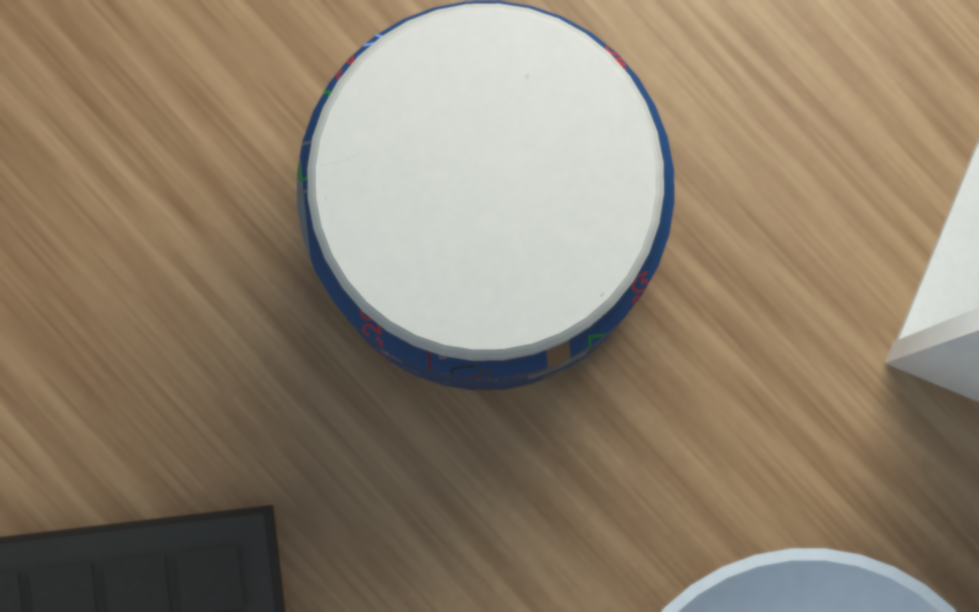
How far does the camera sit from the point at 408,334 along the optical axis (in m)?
0.732

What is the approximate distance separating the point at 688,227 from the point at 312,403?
0.110 m

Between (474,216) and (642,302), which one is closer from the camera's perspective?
(474,216)

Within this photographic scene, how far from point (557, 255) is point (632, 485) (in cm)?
12.8

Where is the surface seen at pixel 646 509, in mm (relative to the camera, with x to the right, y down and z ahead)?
(41, 54, 843)

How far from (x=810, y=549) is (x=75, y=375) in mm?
198

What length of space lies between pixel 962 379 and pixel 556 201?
0.133m

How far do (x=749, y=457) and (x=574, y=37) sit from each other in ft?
0.514

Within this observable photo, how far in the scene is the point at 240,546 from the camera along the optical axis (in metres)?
0.828

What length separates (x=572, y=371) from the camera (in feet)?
2.774

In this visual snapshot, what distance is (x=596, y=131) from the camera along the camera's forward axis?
734 millimetres

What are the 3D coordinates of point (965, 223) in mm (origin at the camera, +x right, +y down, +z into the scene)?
(125, -22, 842)

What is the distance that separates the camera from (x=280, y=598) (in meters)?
0.829

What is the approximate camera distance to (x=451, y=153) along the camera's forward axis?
0.734 metres

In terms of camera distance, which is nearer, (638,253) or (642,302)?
(638,253)

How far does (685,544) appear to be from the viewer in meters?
0.843

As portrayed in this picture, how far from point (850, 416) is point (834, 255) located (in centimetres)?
4.3

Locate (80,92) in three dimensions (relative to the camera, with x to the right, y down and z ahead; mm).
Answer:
(-109, -57, 850)

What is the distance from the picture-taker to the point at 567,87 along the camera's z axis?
735mm

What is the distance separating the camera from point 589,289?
732 millimetres

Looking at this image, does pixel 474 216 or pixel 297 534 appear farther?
pixel 297 534
